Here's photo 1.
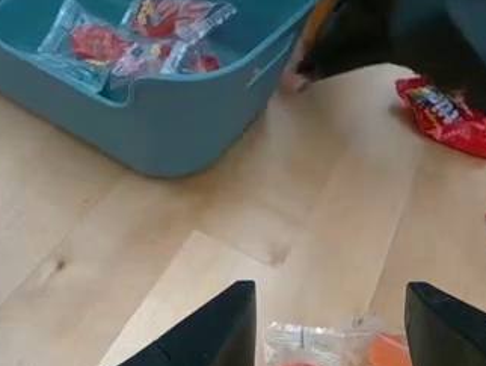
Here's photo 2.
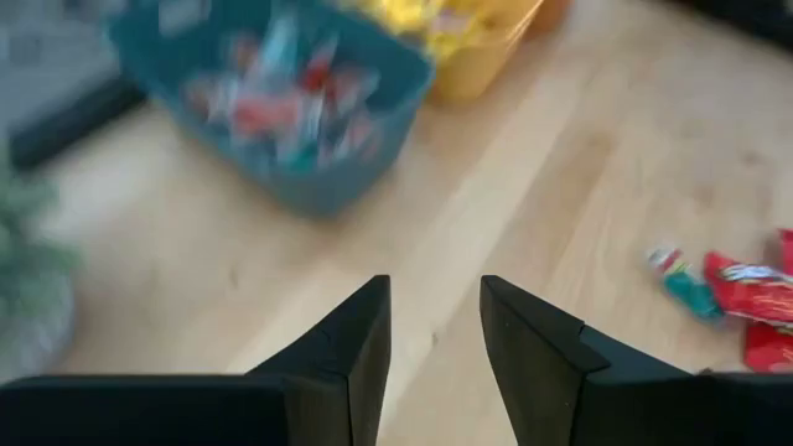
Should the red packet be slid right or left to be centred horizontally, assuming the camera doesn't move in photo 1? left
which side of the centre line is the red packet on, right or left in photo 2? right
